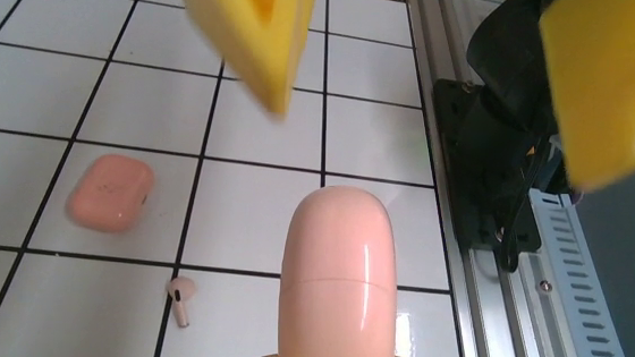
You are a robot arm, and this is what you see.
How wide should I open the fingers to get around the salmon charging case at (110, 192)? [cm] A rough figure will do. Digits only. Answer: 5
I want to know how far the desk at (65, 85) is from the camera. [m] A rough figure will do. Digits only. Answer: 0.38
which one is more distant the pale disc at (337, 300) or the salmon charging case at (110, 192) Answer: salmon charging case
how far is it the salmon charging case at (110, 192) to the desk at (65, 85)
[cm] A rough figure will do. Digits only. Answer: 14
